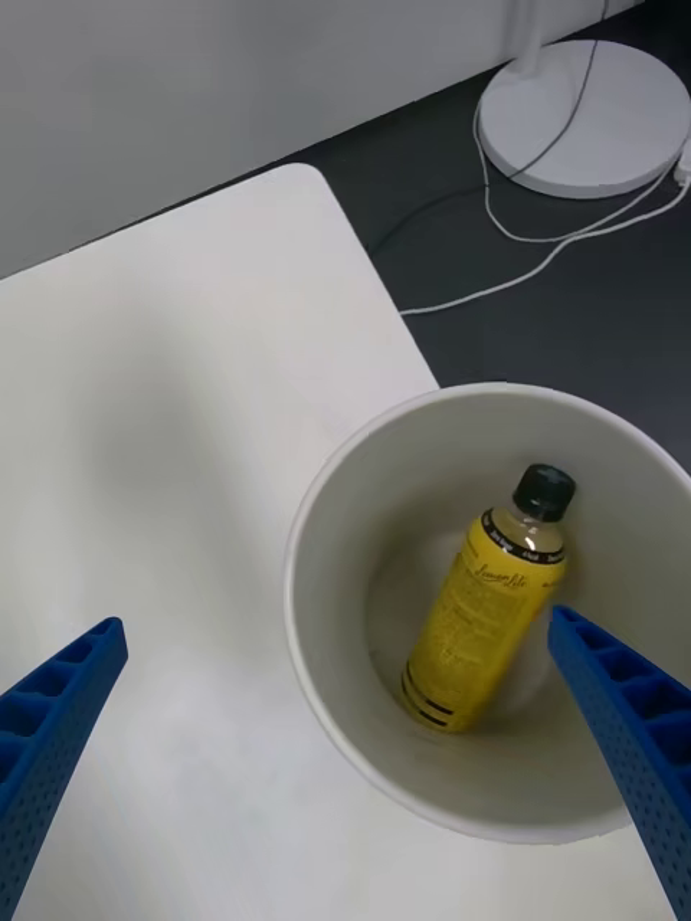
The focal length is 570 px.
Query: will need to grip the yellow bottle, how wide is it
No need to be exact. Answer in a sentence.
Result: The real-world width of the yellow bottle is close to 58 millimetres.
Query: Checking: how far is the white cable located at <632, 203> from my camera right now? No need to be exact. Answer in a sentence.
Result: Along the camera's viewing axis, the white cable located at <632, 203> is 1479 millimetres out.
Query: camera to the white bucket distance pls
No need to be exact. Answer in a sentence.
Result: The range from the camera to the white bucket is 424 millimetres.
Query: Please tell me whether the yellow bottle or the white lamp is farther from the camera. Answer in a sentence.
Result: Between the white lamp and the yellow bottle, the one that lies farther from the camera is the white lamp.
